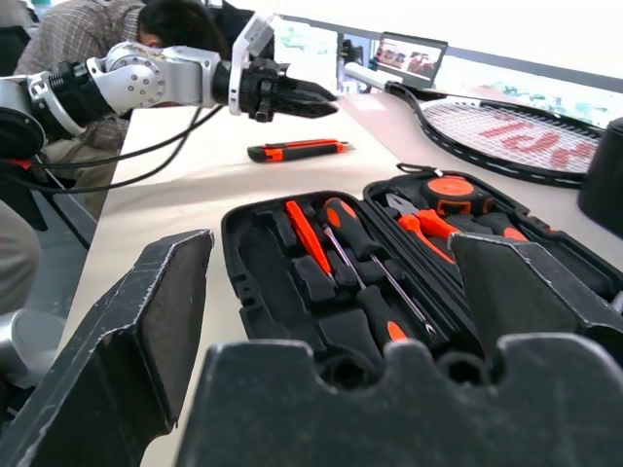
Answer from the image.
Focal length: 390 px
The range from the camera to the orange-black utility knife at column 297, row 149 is 53 cm.
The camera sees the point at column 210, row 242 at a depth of 11 cm.
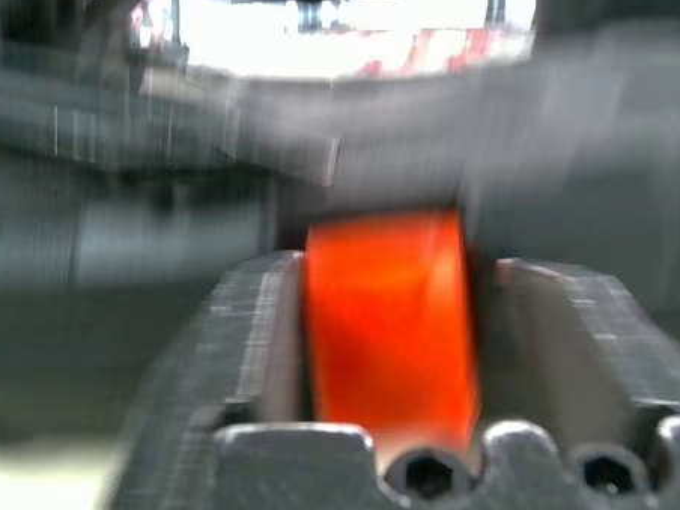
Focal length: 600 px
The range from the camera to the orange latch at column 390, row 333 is 10 cm.
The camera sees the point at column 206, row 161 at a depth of 11 cm.
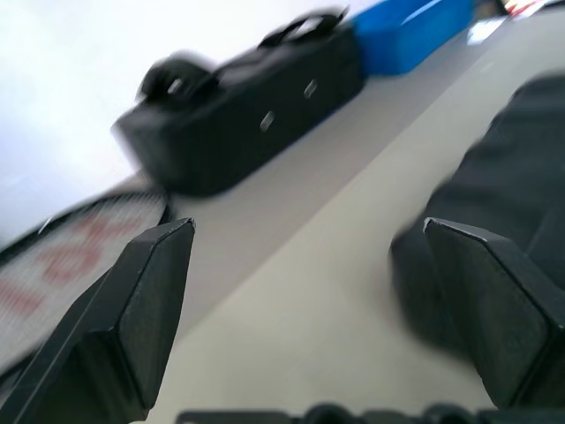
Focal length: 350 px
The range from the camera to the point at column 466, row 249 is 8 cm.
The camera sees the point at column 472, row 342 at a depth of 8 cm.
